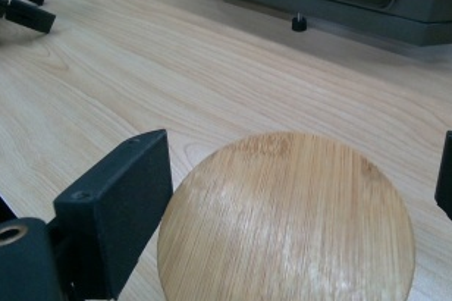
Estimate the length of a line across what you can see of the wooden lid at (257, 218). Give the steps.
True size ≈ 6.4 cm
Edges: (163, 219), (408, 217)
Size in pixels = √((408 - 163)² + (219 - 217)²) = 245 px
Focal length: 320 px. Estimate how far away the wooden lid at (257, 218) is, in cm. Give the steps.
Distance from the camera = focal length · true size / size in pixels = 320 · 6.4 / 245 = 8.4 cm
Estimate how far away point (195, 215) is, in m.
0.085
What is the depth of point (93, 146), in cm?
22.7
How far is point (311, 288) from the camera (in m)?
0.076
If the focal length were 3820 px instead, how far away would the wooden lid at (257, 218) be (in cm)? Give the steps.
Distance from the camera = focal length · true size / size in pixels = 3820 · 6.4 / 245 = 99.8 cm
